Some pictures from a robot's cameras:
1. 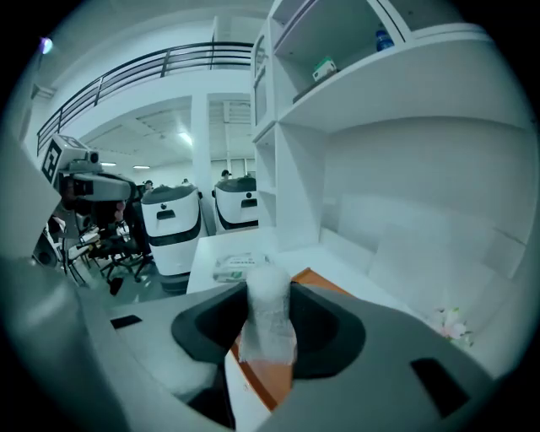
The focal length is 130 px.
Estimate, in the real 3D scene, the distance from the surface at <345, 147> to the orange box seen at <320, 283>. 525 mm
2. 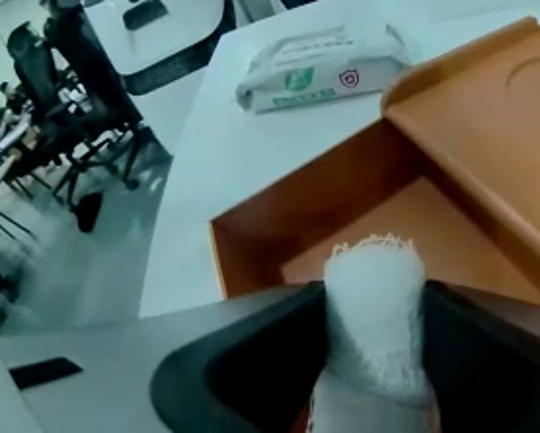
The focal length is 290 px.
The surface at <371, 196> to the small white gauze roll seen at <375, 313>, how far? 100 mm
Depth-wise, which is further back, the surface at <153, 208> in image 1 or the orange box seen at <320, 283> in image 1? the surface at <153, 208> in image 1
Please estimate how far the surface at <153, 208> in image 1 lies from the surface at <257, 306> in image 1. 1254 mm
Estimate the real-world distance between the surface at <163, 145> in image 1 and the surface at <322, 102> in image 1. 4752 mm
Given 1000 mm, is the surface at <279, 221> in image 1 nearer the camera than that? yep
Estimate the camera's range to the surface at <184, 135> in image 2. 373 mm
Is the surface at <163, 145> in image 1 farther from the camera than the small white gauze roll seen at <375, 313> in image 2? yep
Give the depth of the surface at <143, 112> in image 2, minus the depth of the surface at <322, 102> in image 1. 1017 mm
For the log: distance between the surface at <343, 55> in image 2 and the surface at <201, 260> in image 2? 220 mm
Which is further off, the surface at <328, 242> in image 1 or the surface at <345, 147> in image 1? the surface at <328, 242> in image 1
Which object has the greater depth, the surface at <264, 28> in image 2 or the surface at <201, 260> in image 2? the surface at <264, 28> in image 2
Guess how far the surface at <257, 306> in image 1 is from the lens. 89 mm
